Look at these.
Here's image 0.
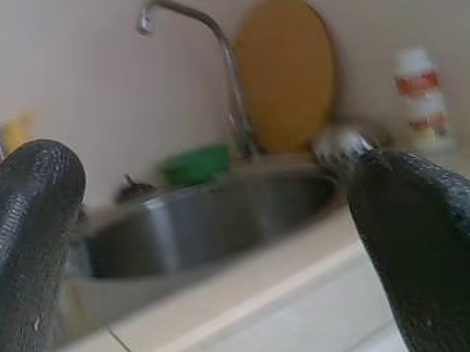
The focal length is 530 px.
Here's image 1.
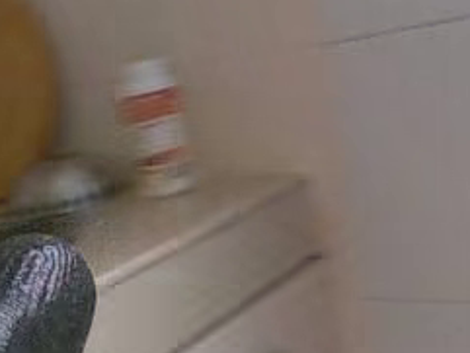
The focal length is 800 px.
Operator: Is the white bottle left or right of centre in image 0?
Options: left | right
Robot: right
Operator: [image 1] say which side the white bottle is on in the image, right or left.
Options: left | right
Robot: left
